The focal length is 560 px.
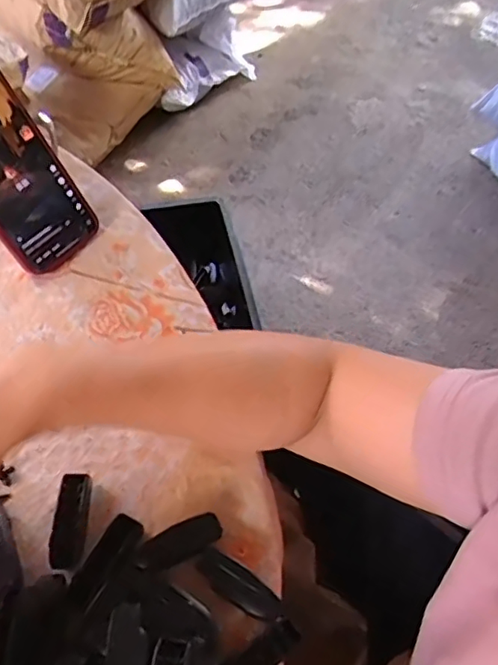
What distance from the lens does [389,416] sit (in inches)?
14.01

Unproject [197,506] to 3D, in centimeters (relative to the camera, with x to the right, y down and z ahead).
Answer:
(-3.3, 11.1, 35.7)

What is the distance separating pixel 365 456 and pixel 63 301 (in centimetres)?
26.0

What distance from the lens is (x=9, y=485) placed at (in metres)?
0.355

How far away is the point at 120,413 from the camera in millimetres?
307

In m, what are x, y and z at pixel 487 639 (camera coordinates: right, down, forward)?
(0.122, 0.157, 0.285)

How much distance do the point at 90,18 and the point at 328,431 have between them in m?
1.253

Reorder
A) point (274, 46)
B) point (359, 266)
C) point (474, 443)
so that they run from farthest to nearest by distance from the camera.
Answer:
point (274, 46) → point (359, 266) → point (474, 443)

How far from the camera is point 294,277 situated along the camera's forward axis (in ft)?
4.768

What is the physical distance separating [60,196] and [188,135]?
50.69 inches

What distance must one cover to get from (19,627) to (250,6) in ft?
6.088

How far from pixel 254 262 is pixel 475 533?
1.206 metres

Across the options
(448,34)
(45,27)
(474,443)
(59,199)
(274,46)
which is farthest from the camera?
(448,34)

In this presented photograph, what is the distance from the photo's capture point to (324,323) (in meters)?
1.405

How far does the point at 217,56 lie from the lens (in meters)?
1.610

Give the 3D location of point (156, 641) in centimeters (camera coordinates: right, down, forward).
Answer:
(-4.4, 14.9, 27.0)

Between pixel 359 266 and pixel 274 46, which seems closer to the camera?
pixel 359 266

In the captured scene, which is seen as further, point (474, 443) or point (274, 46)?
point (274, 46)

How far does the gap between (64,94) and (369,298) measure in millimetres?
946

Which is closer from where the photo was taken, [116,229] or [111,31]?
[116,229]

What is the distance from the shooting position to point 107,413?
0.992 feet

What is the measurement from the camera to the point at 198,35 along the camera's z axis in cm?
150.7

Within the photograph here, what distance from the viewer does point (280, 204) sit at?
155.5 cm
